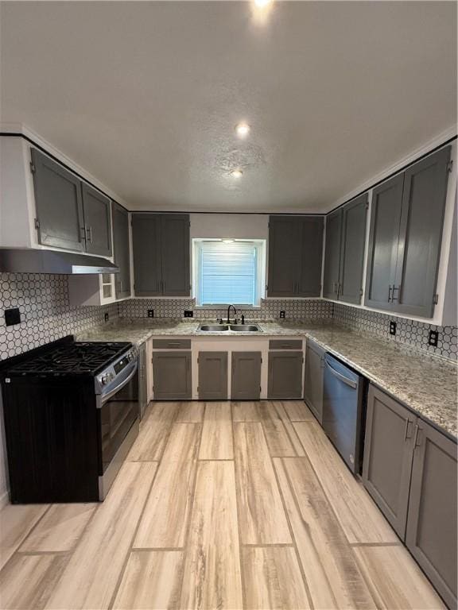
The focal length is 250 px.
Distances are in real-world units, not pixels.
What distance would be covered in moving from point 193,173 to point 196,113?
2.73 ft

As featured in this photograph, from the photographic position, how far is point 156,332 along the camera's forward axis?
3.02 m

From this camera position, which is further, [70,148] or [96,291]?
[96,291]

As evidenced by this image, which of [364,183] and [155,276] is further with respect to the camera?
[155,276]

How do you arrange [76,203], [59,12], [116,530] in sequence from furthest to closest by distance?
[76,203]
[116,530]
[59,12]

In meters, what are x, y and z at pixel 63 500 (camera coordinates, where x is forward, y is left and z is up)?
(1.77, 1.16, -1.37)

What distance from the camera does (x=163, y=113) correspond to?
4.60 ft

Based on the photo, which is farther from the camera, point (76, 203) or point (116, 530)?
point (76, 203)

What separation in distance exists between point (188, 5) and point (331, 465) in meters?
2.86

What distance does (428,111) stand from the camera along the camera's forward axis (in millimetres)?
1374

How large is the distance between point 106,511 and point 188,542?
0.62 metres

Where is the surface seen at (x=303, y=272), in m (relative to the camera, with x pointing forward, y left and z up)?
(3.43, -1.01, 0.45)

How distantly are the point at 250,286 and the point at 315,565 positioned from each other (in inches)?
115

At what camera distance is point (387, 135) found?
1606 mm

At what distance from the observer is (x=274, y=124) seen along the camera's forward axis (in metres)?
1.50

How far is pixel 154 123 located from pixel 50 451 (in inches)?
87.9

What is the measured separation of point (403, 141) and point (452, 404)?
5.41 ft

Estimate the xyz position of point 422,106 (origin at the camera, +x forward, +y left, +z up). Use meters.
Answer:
(1.33, -1.02, 1.05)

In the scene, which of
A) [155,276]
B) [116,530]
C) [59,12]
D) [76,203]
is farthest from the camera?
[155,276]

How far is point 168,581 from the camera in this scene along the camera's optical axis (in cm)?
129

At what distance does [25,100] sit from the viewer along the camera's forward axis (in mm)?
1327

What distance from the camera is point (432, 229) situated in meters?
1.62

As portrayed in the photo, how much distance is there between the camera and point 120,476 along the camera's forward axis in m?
1.99
